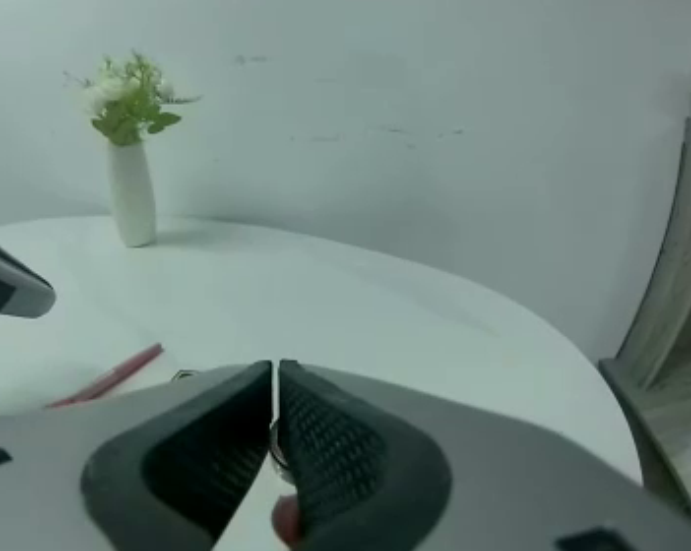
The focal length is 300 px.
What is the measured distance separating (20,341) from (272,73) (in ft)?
1.762

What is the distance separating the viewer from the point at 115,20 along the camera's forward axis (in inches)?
13.87

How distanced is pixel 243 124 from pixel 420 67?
332mm

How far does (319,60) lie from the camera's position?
1.375 feet

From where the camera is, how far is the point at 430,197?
1.733 ft

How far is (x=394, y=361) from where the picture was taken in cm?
26.8

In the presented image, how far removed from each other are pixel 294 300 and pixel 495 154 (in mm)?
427

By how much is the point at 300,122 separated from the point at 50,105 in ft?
2.223

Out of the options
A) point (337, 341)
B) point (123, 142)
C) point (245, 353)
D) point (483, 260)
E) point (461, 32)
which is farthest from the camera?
point (483, 260)

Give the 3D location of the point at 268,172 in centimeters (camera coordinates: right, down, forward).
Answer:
(-14.0, -19.1, 51.6)

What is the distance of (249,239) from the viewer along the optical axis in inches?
19.23

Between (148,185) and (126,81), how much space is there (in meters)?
0.174

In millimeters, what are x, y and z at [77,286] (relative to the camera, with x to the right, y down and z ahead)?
(-347, 31, 299)

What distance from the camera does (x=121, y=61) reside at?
1.311 feet

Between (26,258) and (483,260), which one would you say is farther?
(483,260)

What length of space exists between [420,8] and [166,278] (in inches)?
22.76

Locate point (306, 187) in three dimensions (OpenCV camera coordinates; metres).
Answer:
(-0.070, -0.160, 0.528)

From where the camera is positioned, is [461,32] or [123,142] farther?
[461,32]

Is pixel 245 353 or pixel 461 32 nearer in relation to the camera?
pixel 245 353

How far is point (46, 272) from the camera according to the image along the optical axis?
0.313 metres

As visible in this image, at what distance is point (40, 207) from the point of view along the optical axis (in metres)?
0.577

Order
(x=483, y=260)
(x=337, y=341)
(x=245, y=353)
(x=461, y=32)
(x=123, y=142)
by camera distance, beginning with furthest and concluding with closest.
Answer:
(x=483, y=260), (x=461, y=32), (x=123, y=142), (x=337, y=341), (x=245, y=353)

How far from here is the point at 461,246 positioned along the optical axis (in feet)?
1.866
